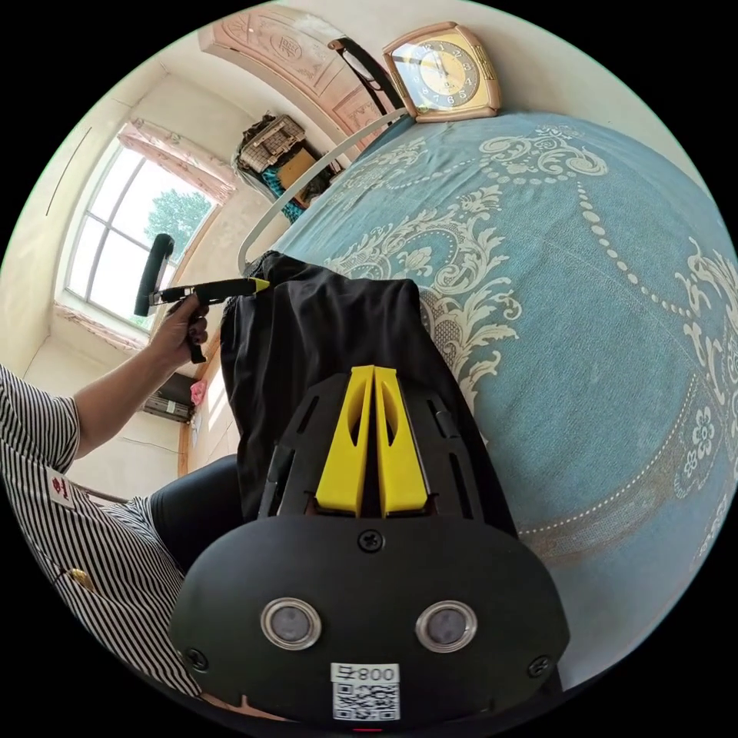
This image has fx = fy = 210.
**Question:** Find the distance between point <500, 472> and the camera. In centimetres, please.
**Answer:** Approx. 14.1 cm

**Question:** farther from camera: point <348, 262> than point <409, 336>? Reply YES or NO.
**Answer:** YES

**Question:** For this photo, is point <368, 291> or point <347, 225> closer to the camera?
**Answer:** Point <368, 291>

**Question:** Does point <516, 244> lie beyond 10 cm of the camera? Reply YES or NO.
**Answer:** YES

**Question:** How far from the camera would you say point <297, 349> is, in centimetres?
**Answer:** Approx. 32.0 cm

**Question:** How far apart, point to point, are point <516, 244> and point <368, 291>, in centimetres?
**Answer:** Approx. 19.2 cm

